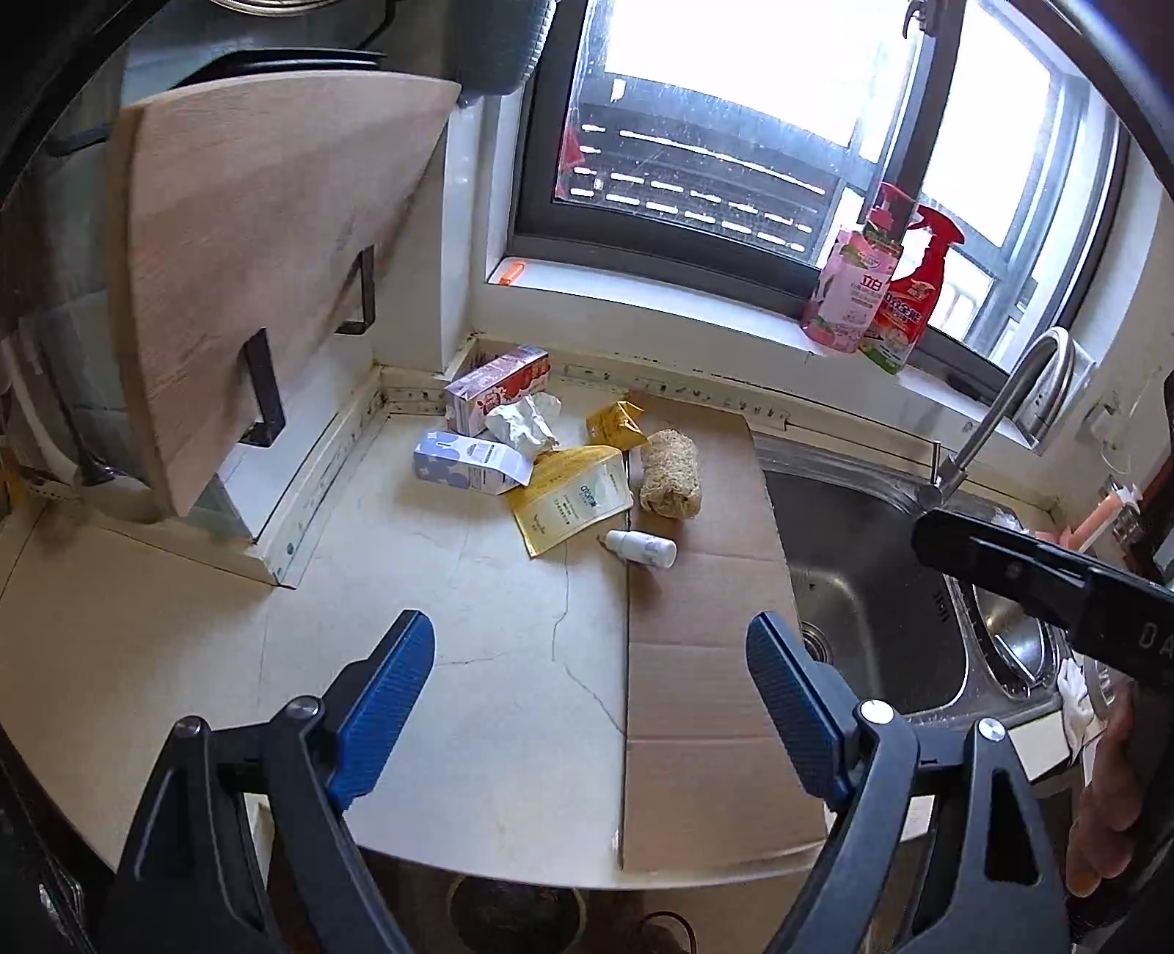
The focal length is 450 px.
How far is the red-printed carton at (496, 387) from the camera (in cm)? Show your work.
True span ≈ 5.1 cm
Opposite edges: (482, 366), (508, 404)
Span in the image = √((508 - 482)² + (404 - 366)²) = 46 px
Depth = focal length · true span / span in the image = 450 · 5.1 / 46 = 49.9 cm
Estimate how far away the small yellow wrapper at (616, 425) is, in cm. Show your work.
True span ≈ 5.1 cm
Opposite edges: (587, 429), (635, 424)
Span in the image = √((635 - 587)² + (429 - 424)²) = 48 px
Depth = focal length · true span / span in the image = 450 · 5.1 / 48 = 47.8 cm
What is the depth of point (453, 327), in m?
0.480
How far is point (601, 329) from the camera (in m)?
0.539
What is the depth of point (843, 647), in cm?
60.0
